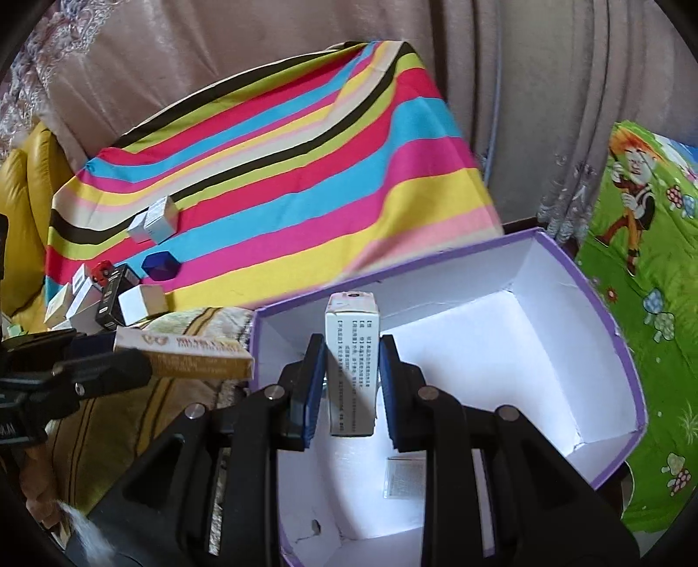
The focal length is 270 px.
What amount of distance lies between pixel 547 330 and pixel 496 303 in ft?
0.255

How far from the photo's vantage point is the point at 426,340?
0.970ft

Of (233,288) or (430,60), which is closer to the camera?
(233,288)

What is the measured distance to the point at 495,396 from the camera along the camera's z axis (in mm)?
240

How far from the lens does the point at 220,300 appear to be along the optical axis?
245 mm

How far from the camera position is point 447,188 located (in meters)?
0.247

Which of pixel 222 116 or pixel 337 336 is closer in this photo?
pixel 337 336

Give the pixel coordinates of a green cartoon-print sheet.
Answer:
(646,284)

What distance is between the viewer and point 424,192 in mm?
235

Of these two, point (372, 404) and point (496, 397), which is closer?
point (372, 404)

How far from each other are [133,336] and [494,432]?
149 mm

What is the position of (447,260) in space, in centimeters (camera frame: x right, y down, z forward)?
(8.7, -1.1, 23.6)

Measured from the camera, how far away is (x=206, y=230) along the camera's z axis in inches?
12.67

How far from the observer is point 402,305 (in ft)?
0.907

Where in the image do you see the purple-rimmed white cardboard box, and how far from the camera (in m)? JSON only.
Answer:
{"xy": [567, 305], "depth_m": 0.210}

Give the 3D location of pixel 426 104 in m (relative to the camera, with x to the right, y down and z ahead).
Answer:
(0.084, -0.191, 0.257)

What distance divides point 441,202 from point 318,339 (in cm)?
19.2

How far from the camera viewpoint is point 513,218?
35.12 inches

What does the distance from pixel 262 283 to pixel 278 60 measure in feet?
2.030
